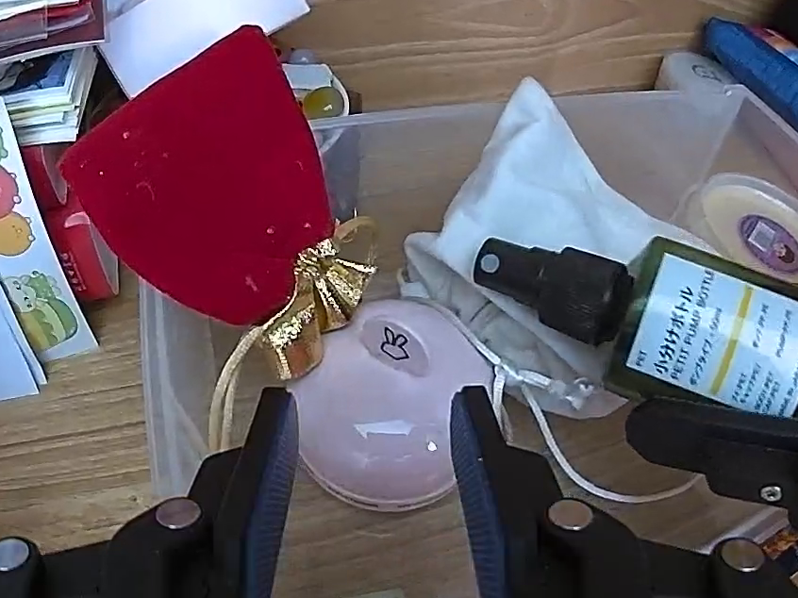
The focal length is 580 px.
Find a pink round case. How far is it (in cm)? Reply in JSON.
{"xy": [388, 414], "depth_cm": 14.9}
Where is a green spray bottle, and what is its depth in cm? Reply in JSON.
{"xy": [718, 329], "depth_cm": 10.7}
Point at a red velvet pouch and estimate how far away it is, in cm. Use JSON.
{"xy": [208, 178], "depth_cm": 13.7}
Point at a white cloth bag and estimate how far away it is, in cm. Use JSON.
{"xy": [539, 207], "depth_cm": 16.1}
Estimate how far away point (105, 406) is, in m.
0.185
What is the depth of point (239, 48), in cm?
14.9
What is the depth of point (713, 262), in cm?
11.6
